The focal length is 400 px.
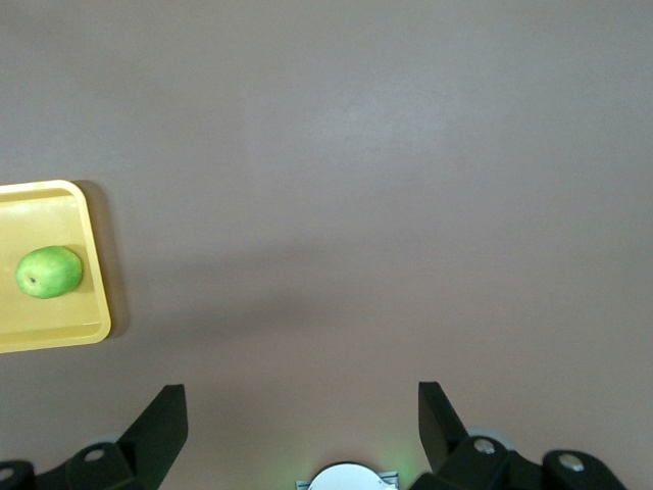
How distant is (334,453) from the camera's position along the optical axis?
0.708m

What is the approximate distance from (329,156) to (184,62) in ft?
0.847

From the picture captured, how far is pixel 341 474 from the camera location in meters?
0.686

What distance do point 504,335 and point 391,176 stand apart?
13.10 inches

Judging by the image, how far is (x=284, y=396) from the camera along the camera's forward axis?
2.254ft

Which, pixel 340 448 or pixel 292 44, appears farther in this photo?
pixel 340 448

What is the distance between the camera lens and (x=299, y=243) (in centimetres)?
63.8

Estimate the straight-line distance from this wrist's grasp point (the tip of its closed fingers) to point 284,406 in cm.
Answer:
57.6

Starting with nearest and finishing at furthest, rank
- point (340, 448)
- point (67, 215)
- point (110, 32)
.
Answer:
1. point (110, 32)
2. point (67, 215)
3. point (340, 448)

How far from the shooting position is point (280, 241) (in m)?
0.638

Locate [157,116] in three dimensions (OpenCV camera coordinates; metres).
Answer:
(-0.263, -0.199, 0.603)

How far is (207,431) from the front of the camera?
2.295ft

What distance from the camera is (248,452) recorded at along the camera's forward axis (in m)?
0.708

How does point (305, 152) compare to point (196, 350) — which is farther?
point (196, 350)

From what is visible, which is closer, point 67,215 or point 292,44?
point 292,44

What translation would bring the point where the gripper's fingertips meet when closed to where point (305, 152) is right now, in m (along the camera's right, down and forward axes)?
(-0.025, -0.205, 0.449)

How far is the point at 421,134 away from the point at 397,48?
131 millimetres

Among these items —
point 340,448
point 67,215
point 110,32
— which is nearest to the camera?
point 110,32

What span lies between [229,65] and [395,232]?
360mm

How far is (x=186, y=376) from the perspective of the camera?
0.680 m

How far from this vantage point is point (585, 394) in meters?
0.687

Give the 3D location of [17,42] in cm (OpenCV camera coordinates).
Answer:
(-46.3, -30.4, 58.4)

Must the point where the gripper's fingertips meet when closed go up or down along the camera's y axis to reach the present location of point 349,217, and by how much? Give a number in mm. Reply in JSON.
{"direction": "up", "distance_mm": 105}

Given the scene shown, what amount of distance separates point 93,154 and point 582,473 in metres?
0.703

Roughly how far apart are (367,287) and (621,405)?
50.3 centimetres

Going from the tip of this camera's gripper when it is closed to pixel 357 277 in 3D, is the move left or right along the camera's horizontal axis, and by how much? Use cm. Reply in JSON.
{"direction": "right", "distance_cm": 5.8}

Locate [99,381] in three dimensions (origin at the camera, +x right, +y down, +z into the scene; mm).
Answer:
(-400, 235, 683)
